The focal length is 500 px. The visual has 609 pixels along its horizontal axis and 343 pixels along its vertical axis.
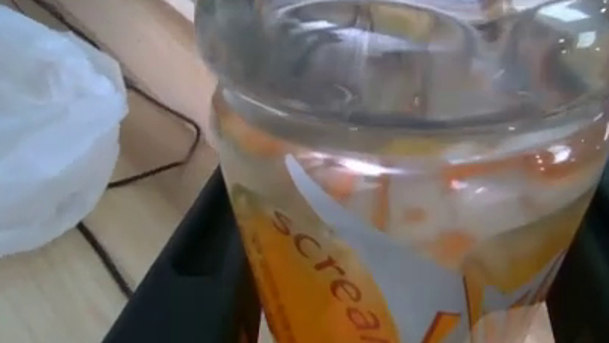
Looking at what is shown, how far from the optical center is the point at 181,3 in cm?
54.9

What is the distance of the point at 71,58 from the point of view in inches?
19.76

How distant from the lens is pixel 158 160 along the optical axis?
56.8cm

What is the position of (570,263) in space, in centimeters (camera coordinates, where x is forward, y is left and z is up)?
(8.5, -4.8, -1.7)

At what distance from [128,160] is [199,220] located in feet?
1.57

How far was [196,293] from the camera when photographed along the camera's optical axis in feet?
0.26

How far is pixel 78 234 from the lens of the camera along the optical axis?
420 millimetres

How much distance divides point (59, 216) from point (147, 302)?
34.1 cm

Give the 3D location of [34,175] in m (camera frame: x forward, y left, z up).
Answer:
(0.361, 0.184, -0.002)

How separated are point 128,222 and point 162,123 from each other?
0.697ft

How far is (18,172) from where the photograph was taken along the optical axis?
1.174 feet

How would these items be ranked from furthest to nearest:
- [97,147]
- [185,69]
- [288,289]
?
1. [185,69]
2. [97,147]
3. [288,289]

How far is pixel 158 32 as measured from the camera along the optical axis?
706 mm

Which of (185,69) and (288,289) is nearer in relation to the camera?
(288,289)

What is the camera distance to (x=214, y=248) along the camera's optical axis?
0.301 feet

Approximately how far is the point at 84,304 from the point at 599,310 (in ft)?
1.18

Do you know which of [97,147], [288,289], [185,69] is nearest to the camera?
[288,289]

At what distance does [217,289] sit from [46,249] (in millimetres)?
360

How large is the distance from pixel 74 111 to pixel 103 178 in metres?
0.06

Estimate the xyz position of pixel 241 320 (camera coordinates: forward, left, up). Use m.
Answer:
(0.083, 0.010, -0.024)

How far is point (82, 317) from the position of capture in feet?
1.17

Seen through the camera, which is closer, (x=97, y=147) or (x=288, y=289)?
(x=288, y=289)
